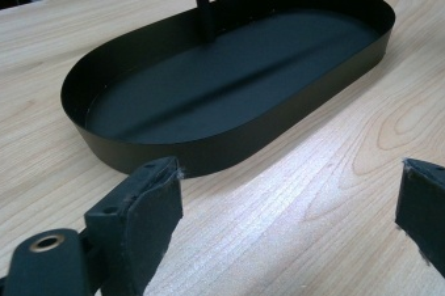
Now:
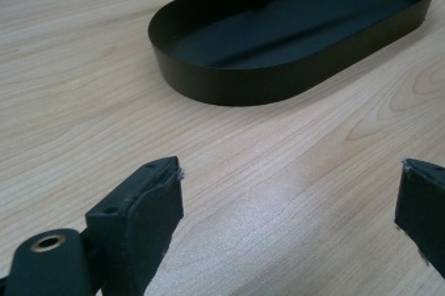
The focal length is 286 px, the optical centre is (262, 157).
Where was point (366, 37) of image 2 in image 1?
[322, 84]
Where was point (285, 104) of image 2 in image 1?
[232, 172]
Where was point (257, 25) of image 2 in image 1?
[204, 66]
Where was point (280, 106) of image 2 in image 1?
[225, 176]
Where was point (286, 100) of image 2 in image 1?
[233, 166]
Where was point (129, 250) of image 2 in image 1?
on the gripper
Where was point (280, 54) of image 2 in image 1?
[228, 103]
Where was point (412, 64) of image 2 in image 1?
[375, 110]
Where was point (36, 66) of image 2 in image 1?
out of view
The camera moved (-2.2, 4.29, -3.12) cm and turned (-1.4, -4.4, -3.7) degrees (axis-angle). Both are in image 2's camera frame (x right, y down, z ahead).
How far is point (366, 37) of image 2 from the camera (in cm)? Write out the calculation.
Match in image 1: (322, 84)
Lens distortion: small
Without the rotation = (322, 84) rotated by (1.4, 4.4, 3.7) degrees = (351, 80)
Shift in y = 80 - 37 = 43 px
Pixels from centre = 80 - 157 = -77 px
Depth = (focal length * move down - pixels from centre * move ahead) / shift = (286 * 4.29 - (-77) * (-3.12)) / 43 = (1226.94 - 240.24) / 43 = 986.7 / 43 = 22.9 cm
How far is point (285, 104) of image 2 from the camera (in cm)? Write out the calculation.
Match in image 1: (232, 172)
Lens distortion: small
Without the rotation = (232, 172) rotated by (1.4, 4.4, 3.7) degrees = (253, 164)
Shift in y = 164 - 104 = 60 px
Pixels from centre = 164 - 157 = 7 px
Depth = (focal length * move down - pixels from centre * move ahead) / shift = (286 * 4.29 - 7 * (-3.12)) / 60 = (1226.94 - (-21.84)) / 60 = 1248.78 / 60 = 20.8 cm
